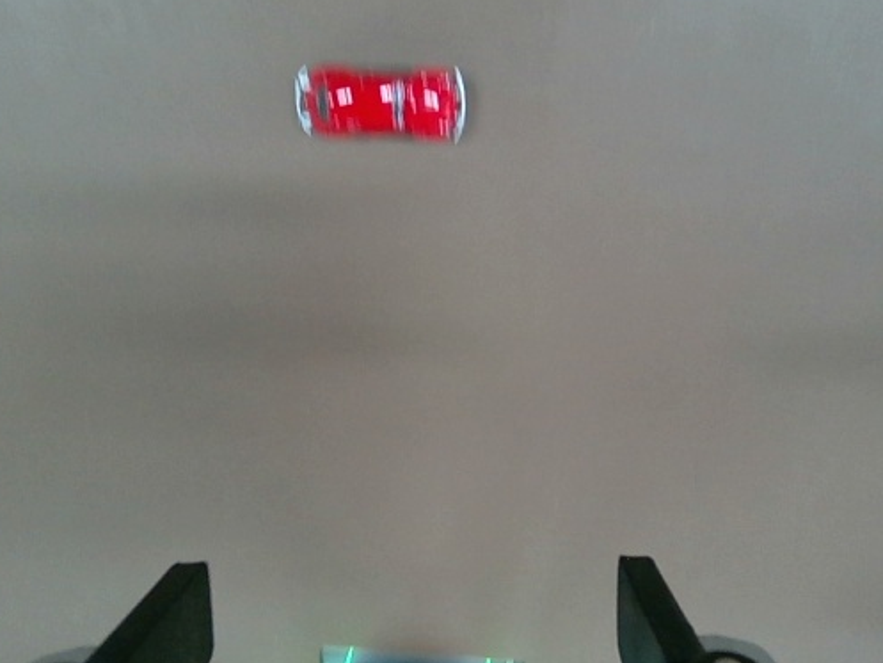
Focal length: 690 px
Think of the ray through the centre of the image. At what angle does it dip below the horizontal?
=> ~68 degrees
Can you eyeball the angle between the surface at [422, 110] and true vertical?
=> ~79 degrees
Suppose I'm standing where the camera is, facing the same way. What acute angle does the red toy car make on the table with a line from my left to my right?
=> ~1 degree
